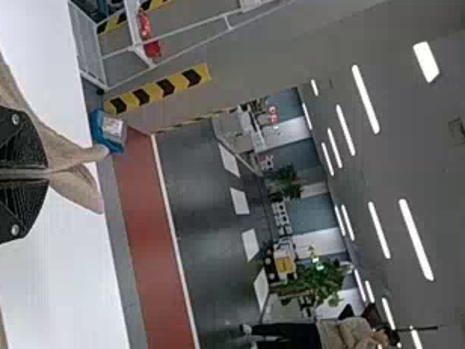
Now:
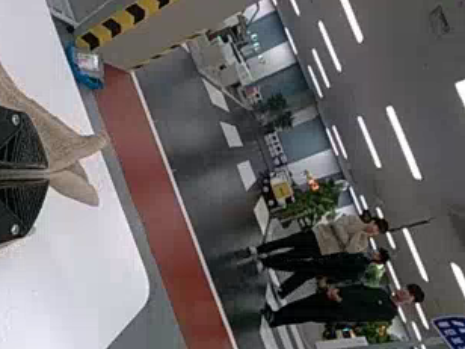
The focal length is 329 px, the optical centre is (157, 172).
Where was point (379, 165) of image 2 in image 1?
[388, 255]
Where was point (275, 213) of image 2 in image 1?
[275, 288]
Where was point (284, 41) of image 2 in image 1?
[300, 116]
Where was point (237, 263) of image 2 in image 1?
[230, 342]
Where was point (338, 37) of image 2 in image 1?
[355, 123]
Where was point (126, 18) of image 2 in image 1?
[155, 91]
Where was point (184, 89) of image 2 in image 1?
[200, 153]
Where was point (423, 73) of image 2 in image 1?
[439, 175]
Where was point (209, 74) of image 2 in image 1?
[225, 140]
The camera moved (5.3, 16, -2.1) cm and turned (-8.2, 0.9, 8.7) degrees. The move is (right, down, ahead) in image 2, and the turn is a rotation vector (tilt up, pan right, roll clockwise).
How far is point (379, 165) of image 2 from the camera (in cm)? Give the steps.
Match in image 1: (388, 255)
Lens distortion: small
Corrected for the turn = (388, 255) rotated by (8.2, -0.9, -8.7) degrees = (382, 172)
Parallax in y = 172 - 165 = 7 px, too small to triangulate
Depth by eye ~ 737.7 cm
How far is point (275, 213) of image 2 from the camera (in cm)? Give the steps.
Match in image 1: (275, 288)
Lens distortion: small
Corrected for the turn = (275, 288) rotated by (8.2, -0.9, -8.7) degrees = (277, 219)
Parallax in y = 219 - 213 = 6 px, too small to triangulate
Depth by eye ~ 833.9 cm
